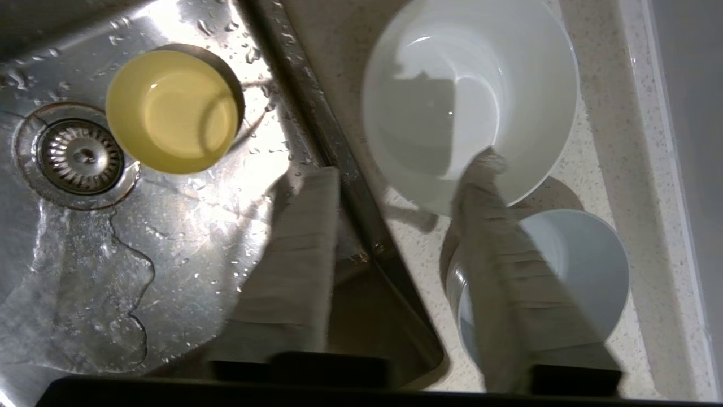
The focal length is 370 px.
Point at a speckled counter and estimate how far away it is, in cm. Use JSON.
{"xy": [415, 237], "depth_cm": 26.0}
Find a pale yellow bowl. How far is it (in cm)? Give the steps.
Position in the image: (172, 109)
Edges: (141, 162), (209, 50)
Span in the image = √((209 − 141)² + (162 − 50)²) = 131 px
True span ≈ 14.0 cm
Distance = focal length × true span ÷ span in the image = 370 × 14.0 ÷ 131 = 39.5 cm
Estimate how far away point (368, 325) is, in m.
0.391
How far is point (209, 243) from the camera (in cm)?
44.6
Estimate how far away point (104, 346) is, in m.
0.457
